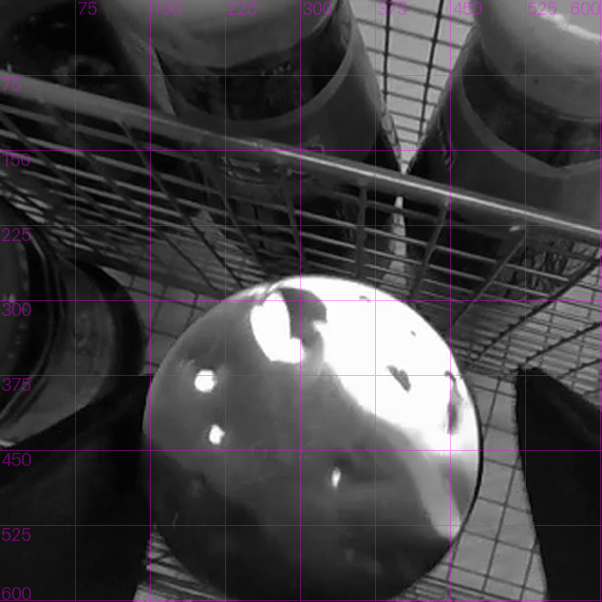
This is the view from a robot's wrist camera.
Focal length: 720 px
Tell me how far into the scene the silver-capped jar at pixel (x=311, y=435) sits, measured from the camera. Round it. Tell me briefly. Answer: Somewhere near 11cm.
